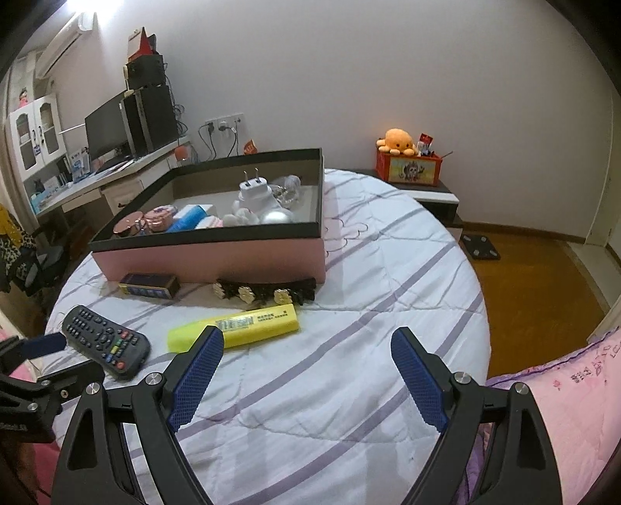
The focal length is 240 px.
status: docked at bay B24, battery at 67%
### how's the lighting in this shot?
fairly bright and even indoor light

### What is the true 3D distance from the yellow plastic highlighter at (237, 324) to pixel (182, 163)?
1168 millimeters

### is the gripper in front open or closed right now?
the gripper is open.

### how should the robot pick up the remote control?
grip it gently across its narrow sides

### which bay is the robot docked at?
bay B24

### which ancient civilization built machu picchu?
the inca built machu picchu in the 15th century.

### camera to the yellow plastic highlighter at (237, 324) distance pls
161 millimeters

